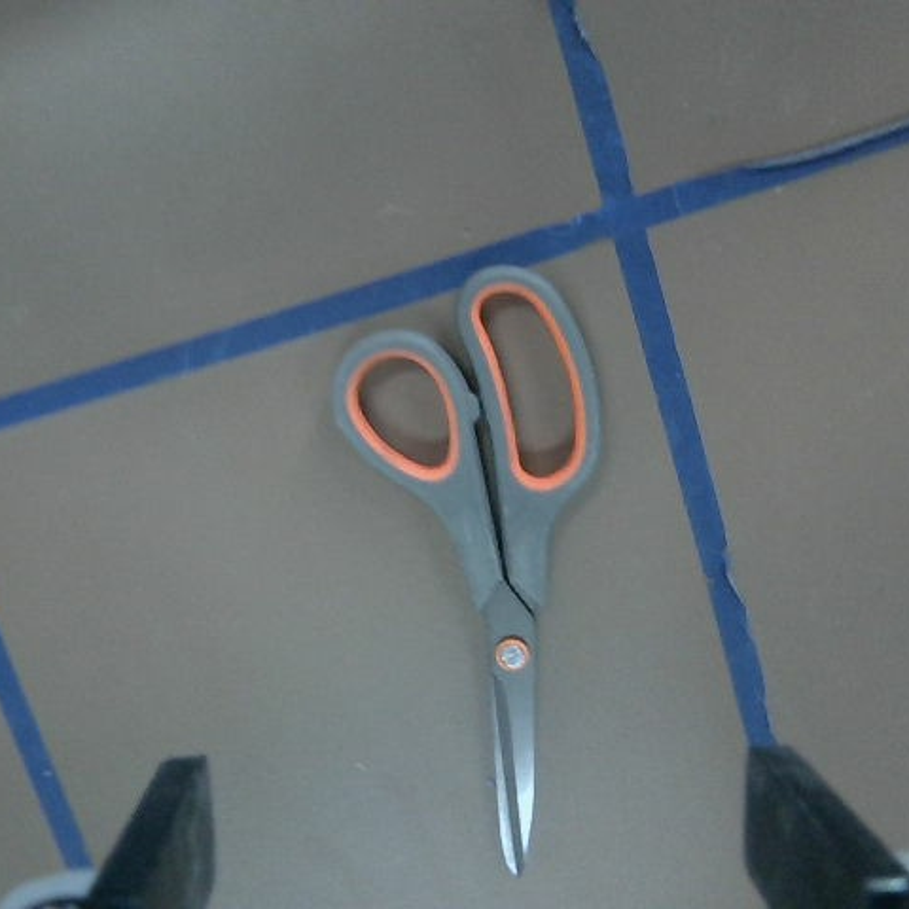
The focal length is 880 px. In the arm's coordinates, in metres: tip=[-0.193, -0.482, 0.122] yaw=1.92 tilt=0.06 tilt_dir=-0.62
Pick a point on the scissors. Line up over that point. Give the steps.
Scissors: pixel (502, 529)
Where the gripper would land: (467, 586)
Offset right in the picture ≈ 0.010 m
Offset up in the picture ≈ 0.020 m
Picture right, in the arm's axes = (cos(yaw), sin(yaw)) = (cos(1.92), sin(1.92)) = (-0.342, 0.940)
Picture up, in the arm's axes = (-sin(yaw), cos(yaw)) = (-0.940, -0.342)
Move = offset right × picture right + offset up × picture up = 0.010 × (-0.342, 0.940) + 0.020 × (-0.940, -0.342) = (-0.022, 0.003) m
Target = tip + move = (-0.193, -0.482) + (-0.022, 0.003) = (-0.215, -0.479) m
Distance to move = √((-0.022)² + 0.003²) = 0.022 m
Lined up before moving (within 0.02 m)? 0.022 ≥ 0.02, so no
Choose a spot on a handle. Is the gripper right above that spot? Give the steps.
Handle: pixel (531, 500)
Where the gripper would land: (467, 586)
Offset right in the picture ≈ 0.019 m
Offset up in the picture ≈ 0.029 m
Picture right, in the arm's axes = (cos(yaw), sin(yaw)) = (cos(1.92), sin(1.92)) = (-0.342, 0.940)
Picture up, in the arm's axes = (-sin(yaw), cos(yaw)) = (-0.940, -0.342)
Move = offset right × picture right + offset up × picture up = 0.019 × (-0.342, 0.940) + 0.029 × (-0.940, -0.342) = (-0.034, 0.008) m
Target = tip + move = (-0.193, -0.482) + (-0.034, 0.008) = (-0.227, -0.474) m
Distance to move = √((-0.034)² + 0.008²) = 0.035 m
Lined up (within 0.02 m)? 0.035 ≥ 0.02, so no
